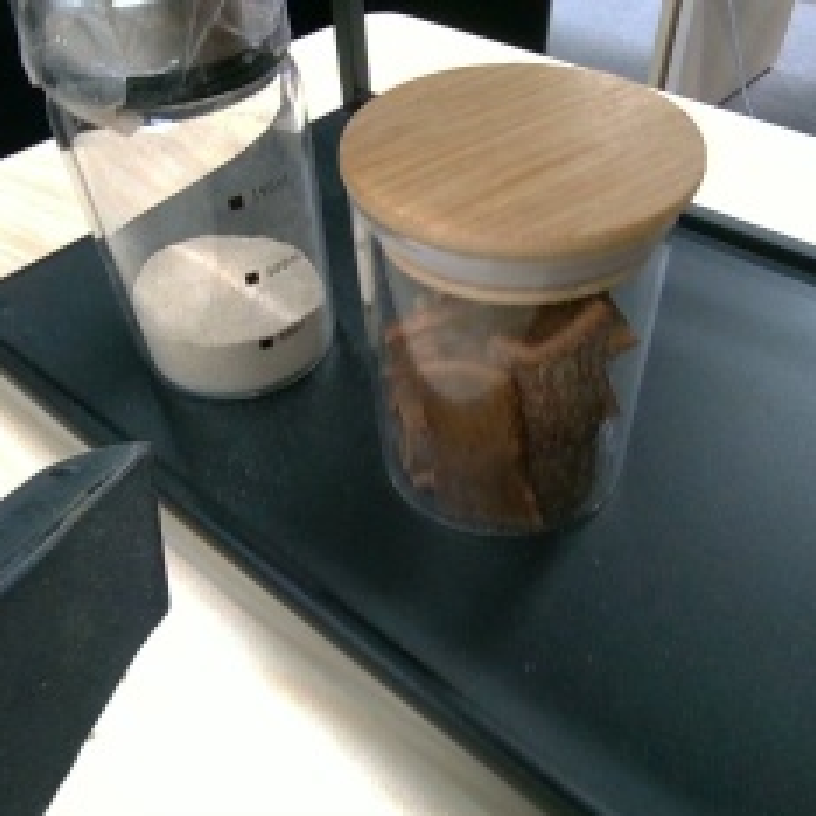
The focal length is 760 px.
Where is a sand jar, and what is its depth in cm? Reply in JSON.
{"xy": [204, 225], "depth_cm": 17.6}
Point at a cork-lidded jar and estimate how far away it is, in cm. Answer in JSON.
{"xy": [513, 299], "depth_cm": 13.1}
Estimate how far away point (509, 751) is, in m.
0.148
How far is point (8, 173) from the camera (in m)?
0.332
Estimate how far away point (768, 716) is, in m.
0.155
